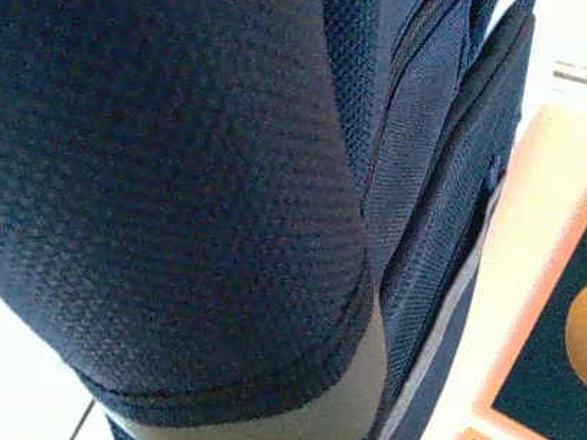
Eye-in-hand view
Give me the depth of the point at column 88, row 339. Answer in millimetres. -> 60 mm
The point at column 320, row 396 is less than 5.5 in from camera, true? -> yes
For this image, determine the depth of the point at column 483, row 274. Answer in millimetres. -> 732 mm
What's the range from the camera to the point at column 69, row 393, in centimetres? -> 21 cm
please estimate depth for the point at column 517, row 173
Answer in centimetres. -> 76 cm
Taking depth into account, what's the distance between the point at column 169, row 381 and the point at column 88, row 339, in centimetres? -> 1 cm
